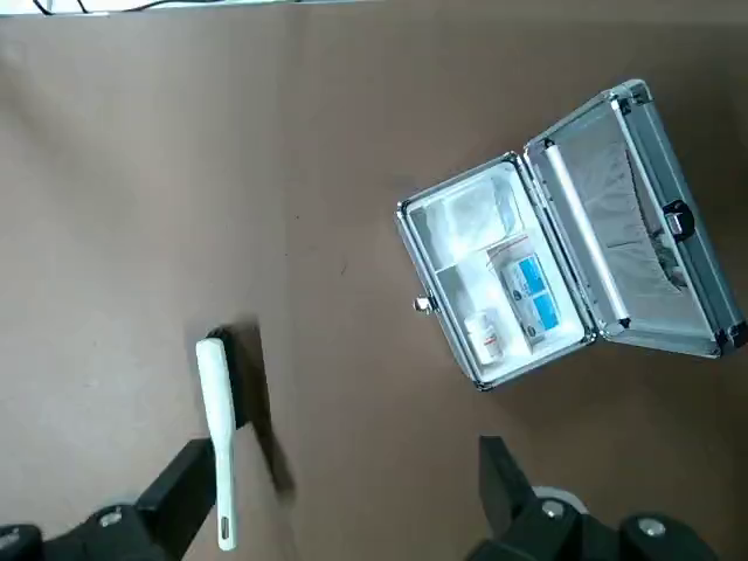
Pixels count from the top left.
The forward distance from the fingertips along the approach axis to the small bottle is 39.4 centimetres.
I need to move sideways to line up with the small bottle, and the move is 13.7 centimetres right.
